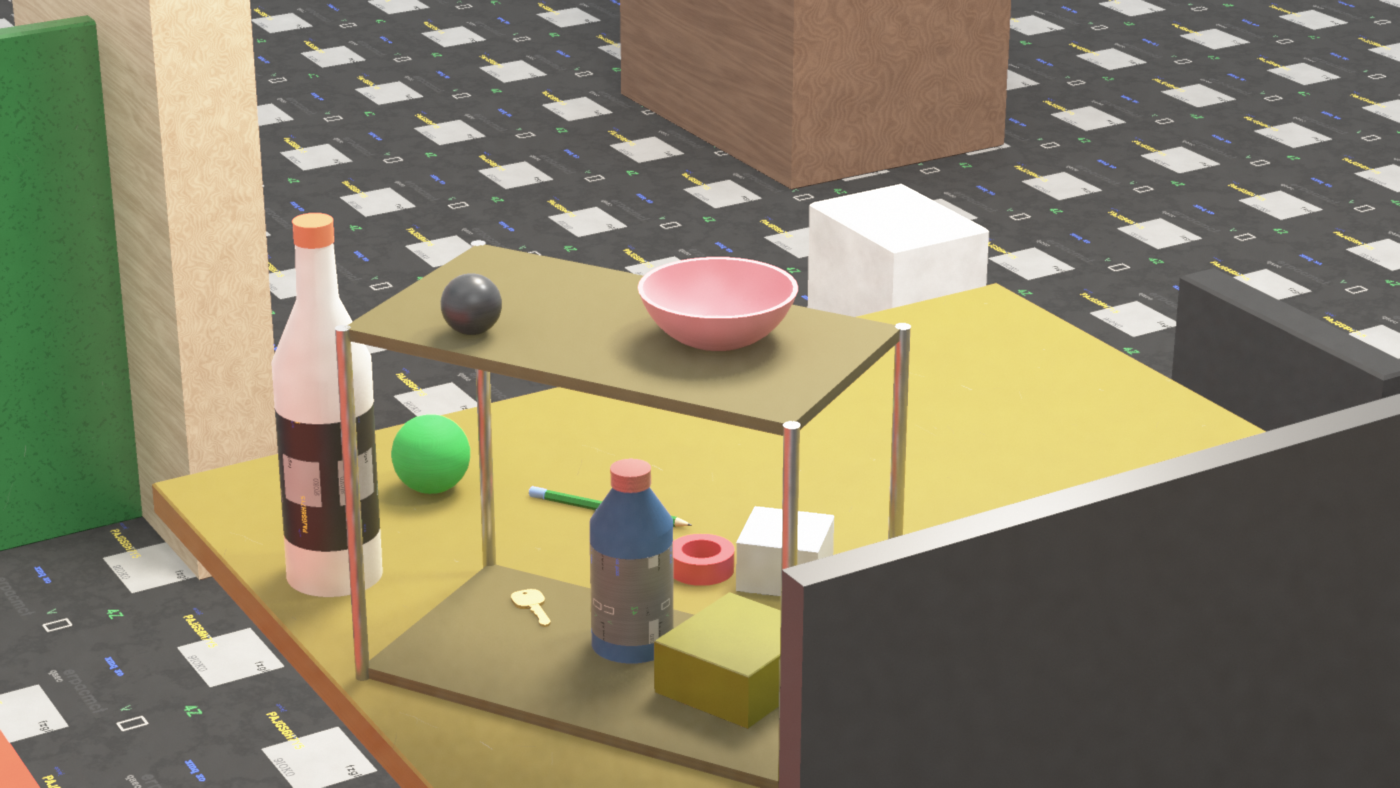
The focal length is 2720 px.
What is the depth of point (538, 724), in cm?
195.7
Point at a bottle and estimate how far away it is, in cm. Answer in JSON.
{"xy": [630, 567], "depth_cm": 198.6}
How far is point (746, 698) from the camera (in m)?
1.926
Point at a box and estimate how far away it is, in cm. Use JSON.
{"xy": [767, 544], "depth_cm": 211.8}
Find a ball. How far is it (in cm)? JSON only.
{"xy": [430, 454], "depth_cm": 225.5}
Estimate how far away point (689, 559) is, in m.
2.148
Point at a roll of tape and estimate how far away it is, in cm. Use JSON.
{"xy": [702, 559], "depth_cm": 214.8}
